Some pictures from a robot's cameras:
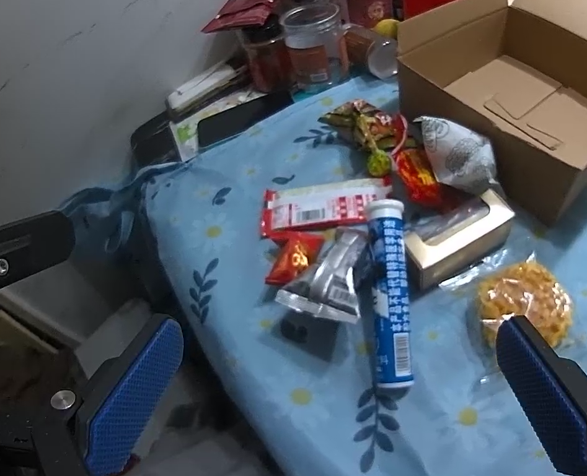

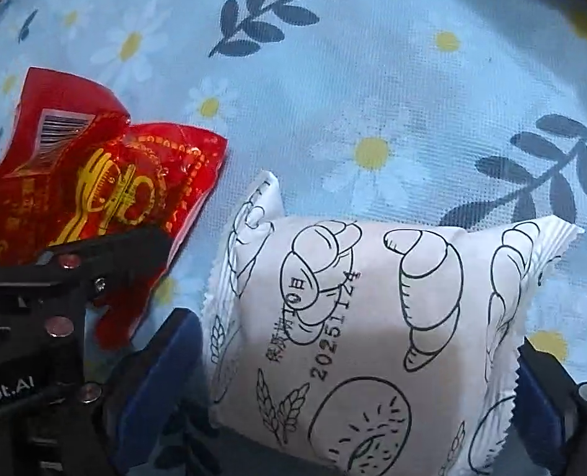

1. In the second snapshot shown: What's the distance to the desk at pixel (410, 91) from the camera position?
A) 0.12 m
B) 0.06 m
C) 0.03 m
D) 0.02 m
A
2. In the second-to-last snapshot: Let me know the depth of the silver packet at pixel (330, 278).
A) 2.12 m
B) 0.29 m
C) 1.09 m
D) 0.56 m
B
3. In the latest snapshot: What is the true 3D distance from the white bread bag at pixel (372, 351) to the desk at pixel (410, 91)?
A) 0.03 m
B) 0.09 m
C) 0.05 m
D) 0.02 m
B
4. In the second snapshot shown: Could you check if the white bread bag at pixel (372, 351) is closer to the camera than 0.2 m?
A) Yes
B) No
A
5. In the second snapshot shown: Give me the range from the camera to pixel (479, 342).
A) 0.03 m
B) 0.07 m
B
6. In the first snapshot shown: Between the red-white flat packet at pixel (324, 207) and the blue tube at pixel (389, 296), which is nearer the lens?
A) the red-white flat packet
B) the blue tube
B
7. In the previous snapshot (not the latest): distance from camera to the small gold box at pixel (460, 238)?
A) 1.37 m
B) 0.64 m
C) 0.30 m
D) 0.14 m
C
